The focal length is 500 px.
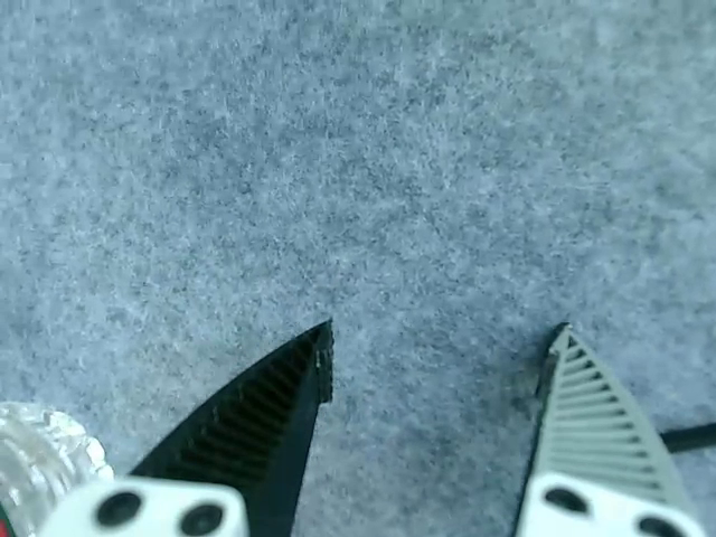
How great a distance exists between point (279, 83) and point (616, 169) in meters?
0.094

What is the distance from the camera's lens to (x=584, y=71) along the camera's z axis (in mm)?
123

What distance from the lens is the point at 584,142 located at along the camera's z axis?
12.4cm

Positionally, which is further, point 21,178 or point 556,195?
point 21,178

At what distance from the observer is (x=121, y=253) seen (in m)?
0.168

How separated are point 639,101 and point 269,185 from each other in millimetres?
99

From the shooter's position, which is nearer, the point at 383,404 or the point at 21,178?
the point at 383,404

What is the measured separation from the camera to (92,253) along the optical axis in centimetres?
17.2

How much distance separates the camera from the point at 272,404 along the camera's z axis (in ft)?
0.334

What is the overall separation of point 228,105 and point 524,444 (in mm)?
127

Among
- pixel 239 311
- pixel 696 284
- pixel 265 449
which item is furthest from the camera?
pixel 239 311

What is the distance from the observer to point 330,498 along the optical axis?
146mm

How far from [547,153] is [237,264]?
0.092 meters

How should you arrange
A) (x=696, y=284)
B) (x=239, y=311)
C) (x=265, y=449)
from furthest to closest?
(x=239, y=311)
(x=696, y=284)
(x=265, y=449)

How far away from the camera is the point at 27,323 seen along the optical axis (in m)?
0.182

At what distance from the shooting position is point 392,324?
0.139 metres

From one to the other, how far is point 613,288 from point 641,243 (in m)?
0.012

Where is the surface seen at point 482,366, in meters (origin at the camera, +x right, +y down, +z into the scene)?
(0.033, 0.025, 0.132)

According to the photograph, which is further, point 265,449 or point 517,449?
point 517,449

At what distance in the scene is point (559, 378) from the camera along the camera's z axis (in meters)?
0.103

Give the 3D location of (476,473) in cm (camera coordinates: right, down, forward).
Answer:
(3.1, 5.3, 13.3)

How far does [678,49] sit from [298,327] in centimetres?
11.8

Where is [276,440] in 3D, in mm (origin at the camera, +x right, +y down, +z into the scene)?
(-15, 31, 93)
